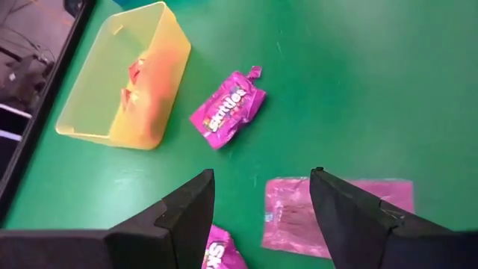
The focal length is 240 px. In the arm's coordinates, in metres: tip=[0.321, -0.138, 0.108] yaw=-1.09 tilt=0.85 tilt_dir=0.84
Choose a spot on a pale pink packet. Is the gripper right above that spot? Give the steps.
Pale pink packet: pixel (299, 217)
Going straight down, the gripper lands at: (303, 211)
Gap right in the picture ≈ -0.004 m
Gap up in the picture ≈ -0.005 m
Picture right, in the arm's axes = (cos(yaw), sin(yaw)) = (cos(-1.09), sin(-1.09)) = (0.462, -0.887)
Picture up, in the arm's axes = (-sin(yaw), cos(yaw)) = (0.887, 0.462)
Move = gap right · picture right + gap up · picture up = -0.004 · (0.462, -0.887) + (-0.005) · (0.887, 0.462) = (-0.006, 0.001) m
Goal = tip + move = (0.321, -0.138) + (-0.006, 0.001) = (0.315, -0.137) m
Distance to move = √((-0.006)² + 0.001²) = 0.006 m
Lined up (within 0.02 m)? 0.006 < 0.02, so yes
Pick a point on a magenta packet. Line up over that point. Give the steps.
Magenta packet: pixel (220, 257)
Going straight down, the gripper lands at: (303, 211)
Gap right in the picture ≈ -0.073 m
Gap up in the picture ≈ -0.035 m
Picture right, in the arm's axes = (cos(yaw), sin(yaw)) = (cos(-1.09), sin(-1.09)) = (0.462, -0.887)
Picture up, in the arm's axes = (-sin(yaw), cos(yaw)) = (0.887, 0.462)
Move = gap right · picture right + gap up · picture up = -0.073 · (0.462, -0.887) + (-0.035) · (0.887, 0.462) = (-0.065, 0.049) m
Goal = tip + move = (0.321, -0.138) + (-0.065, 0.049) = (0.256, -0.089) m
Distance to move = √((-0.065)² + 0.049²) = 0.081 m
Lined up before the move (within 0.02 m)? 0.081 ≥ 0.02, so no
